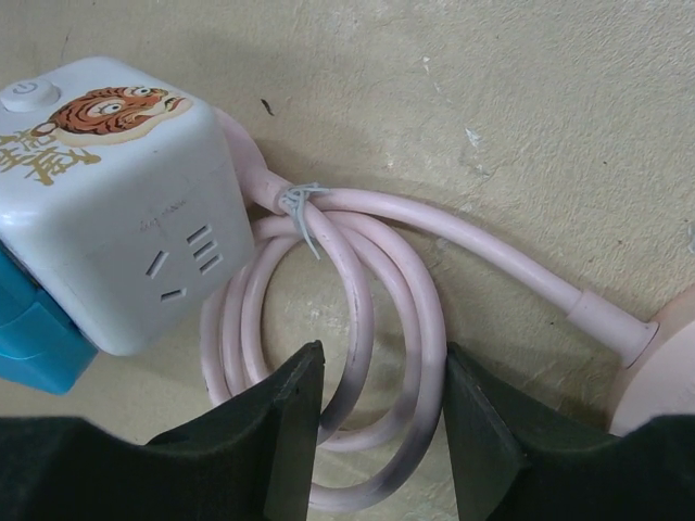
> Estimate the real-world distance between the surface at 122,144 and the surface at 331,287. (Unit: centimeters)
8.2
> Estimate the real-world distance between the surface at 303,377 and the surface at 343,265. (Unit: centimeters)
3.9
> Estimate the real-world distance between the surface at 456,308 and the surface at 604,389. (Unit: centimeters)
4.8
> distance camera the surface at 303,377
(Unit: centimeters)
11.4
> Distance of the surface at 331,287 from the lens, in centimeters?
17.1
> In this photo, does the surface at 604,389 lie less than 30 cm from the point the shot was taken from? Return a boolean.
True
